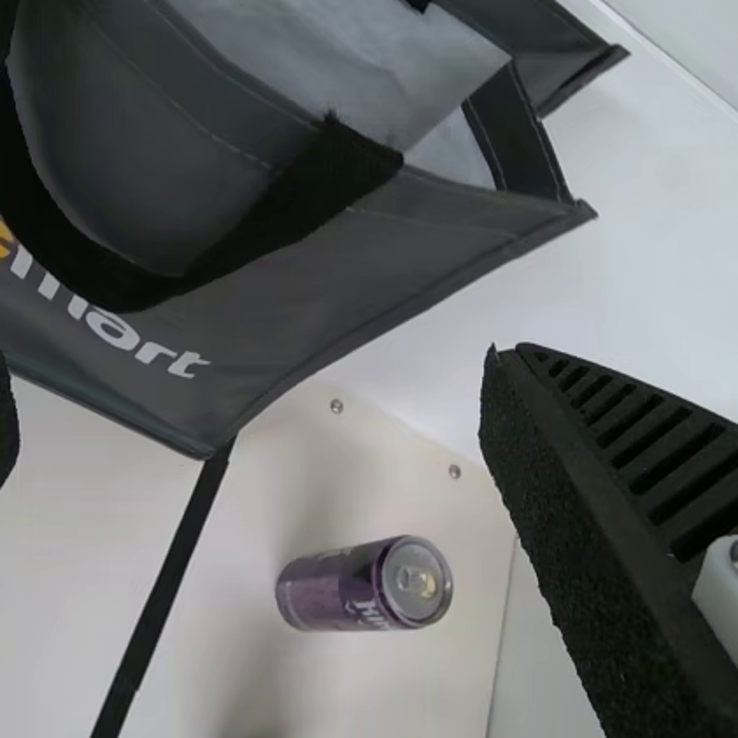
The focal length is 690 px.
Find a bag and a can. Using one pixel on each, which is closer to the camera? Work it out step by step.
Bag: pixel (156, 132), depth ≈ 22.8 cm
Can: pixel (363, 586), depth ≈ 44.0 cm
Comparison: 22.8 < 44.0
Closer to the camera: bag
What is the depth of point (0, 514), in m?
0.48
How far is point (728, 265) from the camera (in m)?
0.40
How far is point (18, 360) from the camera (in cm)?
50.0
